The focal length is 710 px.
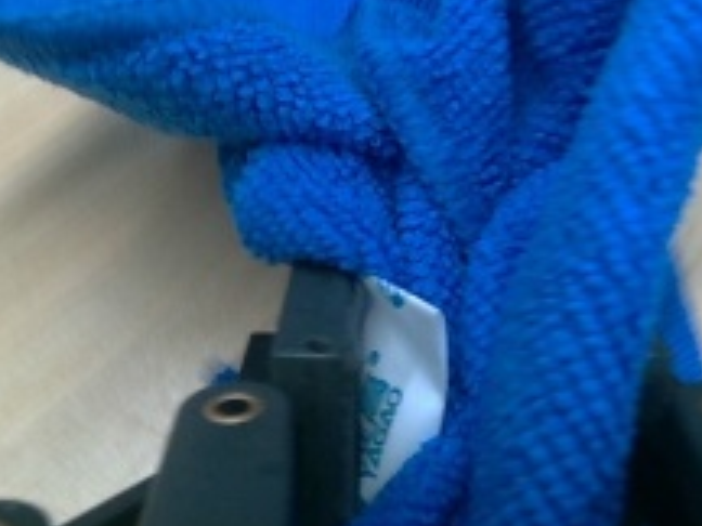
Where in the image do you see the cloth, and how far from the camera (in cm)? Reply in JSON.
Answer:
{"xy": [521, 193], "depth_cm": 9.4}

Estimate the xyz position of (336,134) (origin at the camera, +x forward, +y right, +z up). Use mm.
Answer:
(96, -2, 18)

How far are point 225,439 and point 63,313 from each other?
7.3 centimetres

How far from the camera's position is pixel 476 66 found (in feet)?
0.310

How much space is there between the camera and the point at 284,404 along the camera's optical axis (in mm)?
73

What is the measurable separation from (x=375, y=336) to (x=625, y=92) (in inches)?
1.69

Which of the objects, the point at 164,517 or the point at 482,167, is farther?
the point at 482,167

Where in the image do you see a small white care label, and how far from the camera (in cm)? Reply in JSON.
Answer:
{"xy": [401, 381], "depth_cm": 9.2}

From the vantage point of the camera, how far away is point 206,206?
0.456 ft

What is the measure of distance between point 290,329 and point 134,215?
68 mm

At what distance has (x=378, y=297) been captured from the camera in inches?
3.66

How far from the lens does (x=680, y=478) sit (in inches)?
2.62

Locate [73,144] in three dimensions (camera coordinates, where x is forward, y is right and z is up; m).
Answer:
(0.145, -0.057, 0.024)

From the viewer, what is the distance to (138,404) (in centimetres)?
12.1

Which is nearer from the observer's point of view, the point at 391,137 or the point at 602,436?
the point at 602,436

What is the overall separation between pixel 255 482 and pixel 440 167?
0.170ft

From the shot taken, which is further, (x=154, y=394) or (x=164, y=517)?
(x=154, y=394)

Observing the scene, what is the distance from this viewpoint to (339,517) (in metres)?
0.081

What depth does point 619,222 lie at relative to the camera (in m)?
0.070
